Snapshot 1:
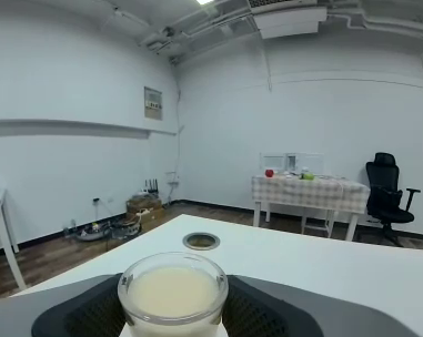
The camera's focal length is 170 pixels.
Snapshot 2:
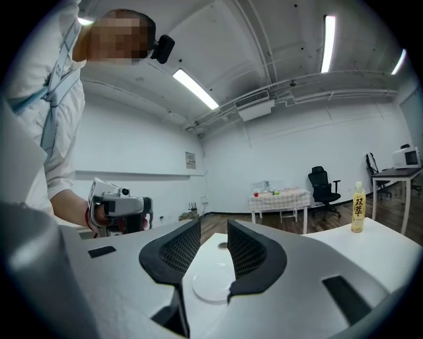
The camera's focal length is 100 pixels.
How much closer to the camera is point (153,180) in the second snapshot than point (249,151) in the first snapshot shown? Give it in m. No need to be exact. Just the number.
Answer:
0.7
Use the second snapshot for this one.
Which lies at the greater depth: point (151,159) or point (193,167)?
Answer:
point (193,167)
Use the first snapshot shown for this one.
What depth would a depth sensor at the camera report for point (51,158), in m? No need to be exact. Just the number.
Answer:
1.4
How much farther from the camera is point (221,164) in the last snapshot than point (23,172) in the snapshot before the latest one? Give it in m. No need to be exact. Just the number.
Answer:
2.2
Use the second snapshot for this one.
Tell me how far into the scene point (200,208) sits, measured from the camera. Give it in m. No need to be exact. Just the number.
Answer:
3.2
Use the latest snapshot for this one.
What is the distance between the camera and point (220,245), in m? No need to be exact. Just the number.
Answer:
0.4
